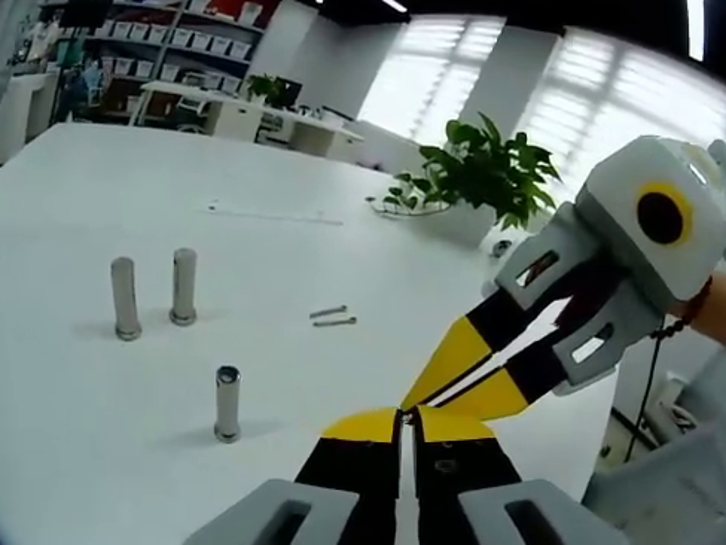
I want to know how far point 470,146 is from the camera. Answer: 80 cm.
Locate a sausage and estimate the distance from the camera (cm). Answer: I can't see the sausage here.
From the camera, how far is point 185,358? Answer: 22 cm.
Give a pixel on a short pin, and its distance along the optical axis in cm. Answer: 228,402, 16 cm
